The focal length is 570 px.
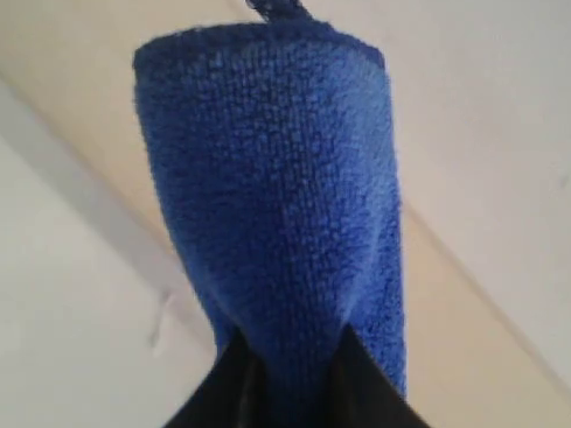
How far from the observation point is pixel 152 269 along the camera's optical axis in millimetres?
226

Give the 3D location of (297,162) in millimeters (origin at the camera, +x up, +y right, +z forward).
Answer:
(8, 2, 89)

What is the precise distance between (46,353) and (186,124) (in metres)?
0.154

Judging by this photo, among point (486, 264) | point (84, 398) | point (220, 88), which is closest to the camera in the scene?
point (220, 88)

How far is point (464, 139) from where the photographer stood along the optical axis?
0.921 feet

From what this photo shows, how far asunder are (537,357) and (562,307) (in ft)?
0.092

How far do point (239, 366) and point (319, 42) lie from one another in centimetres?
5.4

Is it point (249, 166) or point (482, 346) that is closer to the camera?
point (249, 166)

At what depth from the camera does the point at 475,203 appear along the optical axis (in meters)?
0.278

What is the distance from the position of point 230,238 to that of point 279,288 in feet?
0.036

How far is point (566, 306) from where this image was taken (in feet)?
0.947

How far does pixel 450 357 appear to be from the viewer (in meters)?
0.272

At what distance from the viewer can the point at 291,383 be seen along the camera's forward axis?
9.2 cm

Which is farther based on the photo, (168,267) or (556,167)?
(556,167)

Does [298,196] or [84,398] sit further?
[84,398]

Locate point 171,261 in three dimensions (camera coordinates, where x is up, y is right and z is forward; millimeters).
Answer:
(-19, -45, 229)

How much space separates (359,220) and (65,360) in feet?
0.505

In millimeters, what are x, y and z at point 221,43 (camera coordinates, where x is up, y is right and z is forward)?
(25, -9, 86)

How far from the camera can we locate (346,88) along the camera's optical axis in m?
0.096

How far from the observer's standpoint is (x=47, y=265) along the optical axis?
0.697 feet

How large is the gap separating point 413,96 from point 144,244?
0.143 metres

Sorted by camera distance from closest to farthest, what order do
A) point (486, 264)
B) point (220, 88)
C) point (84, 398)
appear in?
point (220, 88)
point (84, 398)
point (486, 264)

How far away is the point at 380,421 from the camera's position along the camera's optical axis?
0.262 feet
